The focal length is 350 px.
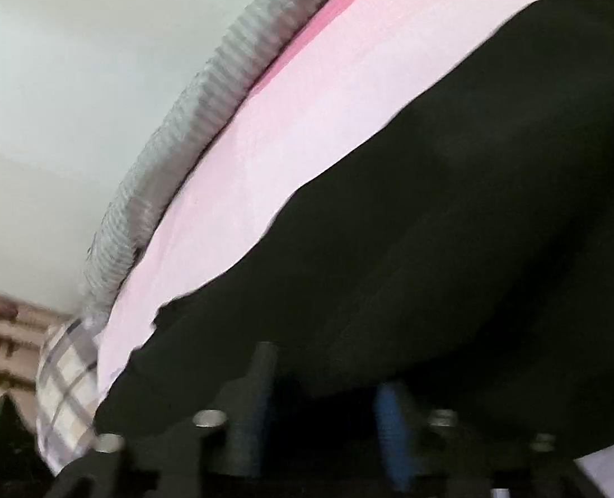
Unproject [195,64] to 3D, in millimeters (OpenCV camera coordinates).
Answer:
(-197, -323, 519)

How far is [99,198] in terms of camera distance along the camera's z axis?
70.8 centimetres

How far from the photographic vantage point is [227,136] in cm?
40.9

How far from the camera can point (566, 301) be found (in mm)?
95

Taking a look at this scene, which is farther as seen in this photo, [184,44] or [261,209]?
[184,44]

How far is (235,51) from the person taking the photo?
39.0 cm

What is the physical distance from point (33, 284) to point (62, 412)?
45.2 centimetres

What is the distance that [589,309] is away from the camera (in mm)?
88

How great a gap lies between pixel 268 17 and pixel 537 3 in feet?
1.077

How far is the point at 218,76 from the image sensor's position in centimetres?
40.8

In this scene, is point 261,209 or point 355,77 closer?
point 355,77

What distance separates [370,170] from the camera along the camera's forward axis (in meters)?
0.191

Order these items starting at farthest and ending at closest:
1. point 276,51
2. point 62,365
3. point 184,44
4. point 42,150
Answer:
1. point 62,365
2. point 42,150
3. point 184,44
4. point 276,51

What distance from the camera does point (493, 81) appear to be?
14.6 centimetres

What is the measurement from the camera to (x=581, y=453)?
7.2 centimetres

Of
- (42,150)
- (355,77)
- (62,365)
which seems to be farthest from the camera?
(62,365)

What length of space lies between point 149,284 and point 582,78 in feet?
1.772

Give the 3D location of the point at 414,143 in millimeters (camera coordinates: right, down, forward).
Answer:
(57, -57, 173)

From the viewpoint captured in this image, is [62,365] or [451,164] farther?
[62,365]

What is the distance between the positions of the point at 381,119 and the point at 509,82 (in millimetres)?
80

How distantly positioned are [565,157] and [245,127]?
1.070ft

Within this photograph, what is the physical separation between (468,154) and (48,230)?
0.969m

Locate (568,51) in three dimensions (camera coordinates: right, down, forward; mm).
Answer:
(132, -105, 117)
